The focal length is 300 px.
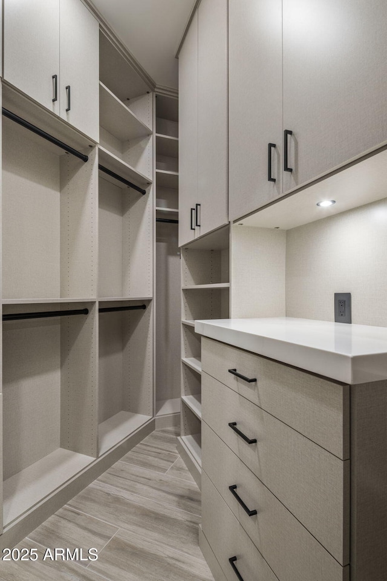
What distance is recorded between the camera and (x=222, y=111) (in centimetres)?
149

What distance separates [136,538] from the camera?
4.44 feet

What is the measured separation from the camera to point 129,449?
6.98ft

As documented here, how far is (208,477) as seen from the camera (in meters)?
1.18

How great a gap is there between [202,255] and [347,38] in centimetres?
160

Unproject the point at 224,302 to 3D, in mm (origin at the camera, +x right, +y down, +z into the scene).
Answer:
(232, 92, 2238)

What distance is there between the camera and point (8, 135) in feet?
5.22

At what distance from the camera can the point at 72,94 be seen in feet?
5.33

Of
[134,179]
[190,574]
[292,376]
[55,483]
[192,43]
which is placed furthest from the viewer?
[134,179]

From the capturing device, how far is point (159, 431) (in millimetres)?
2426

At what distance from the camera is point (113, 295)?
2.43 m

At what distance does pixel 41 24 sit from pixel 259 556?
230cm

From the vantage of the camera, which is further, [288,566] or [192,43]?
[192,43]

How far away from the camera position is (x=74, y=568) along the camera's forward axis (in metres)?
1.21

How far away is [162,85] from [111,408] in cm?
264

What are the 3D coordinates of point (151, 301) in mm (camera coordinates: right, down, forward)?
(-340, 91, 2430)

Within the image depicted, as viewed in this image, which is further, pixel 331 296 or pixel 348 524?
pixel 331 296

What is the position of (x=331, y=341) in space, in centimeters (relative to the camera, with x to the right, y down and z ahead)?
(32, 12, 70)

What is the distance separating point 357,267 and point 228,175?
0.71 m

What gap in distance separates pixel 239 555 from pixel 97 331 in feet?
4.27

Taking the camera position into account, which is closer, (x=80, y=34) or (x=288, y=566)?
(x=288, y=566)

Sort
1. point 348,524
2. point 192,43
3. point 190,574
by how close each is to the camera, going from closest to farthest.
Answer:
point 348,524 < point 190,574 < point 192,43

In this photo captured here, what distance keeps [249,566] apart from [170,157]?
2.88m
